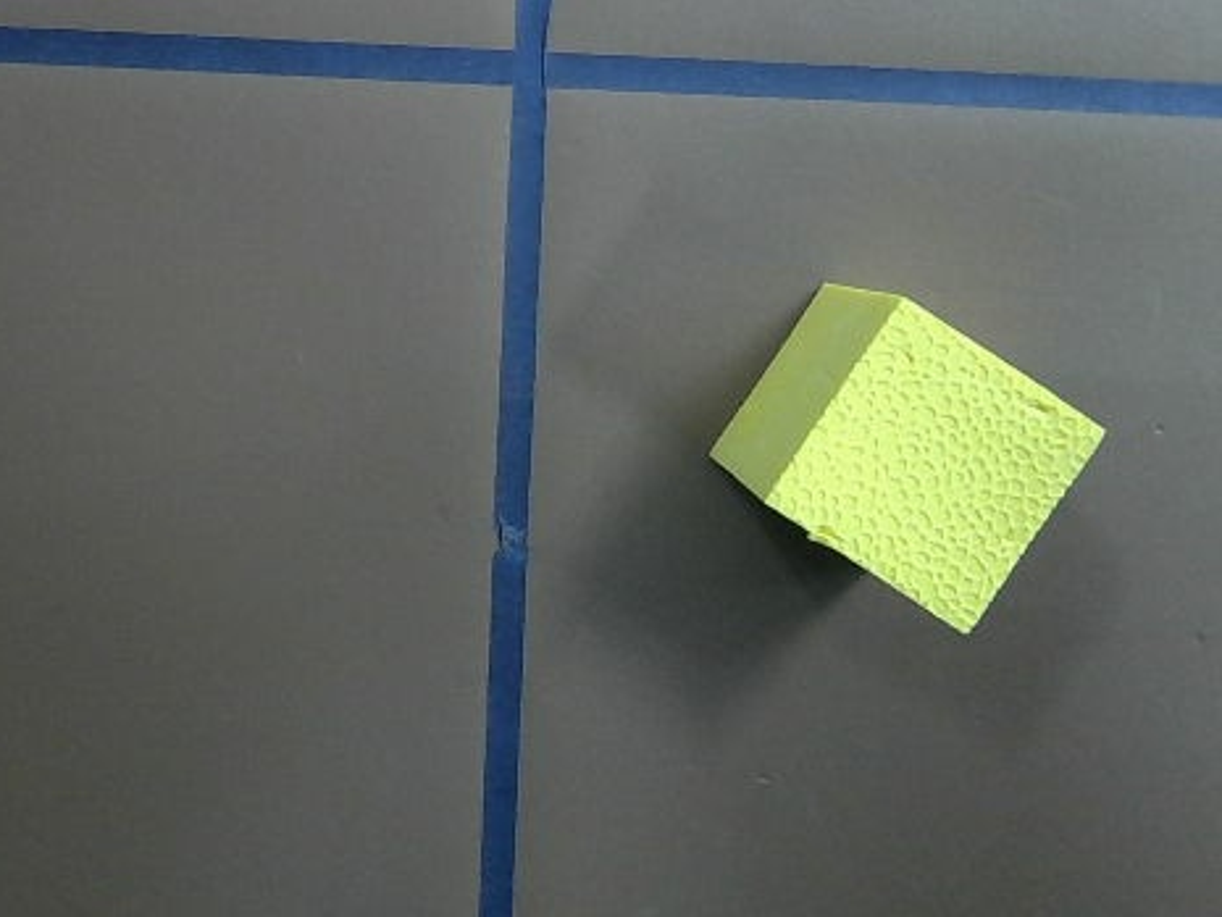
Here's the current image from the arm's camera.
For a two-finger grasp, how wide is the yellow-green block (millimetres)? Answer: 79 millimeters
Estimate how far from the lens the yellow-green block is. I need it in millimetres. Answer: 293 millimeters
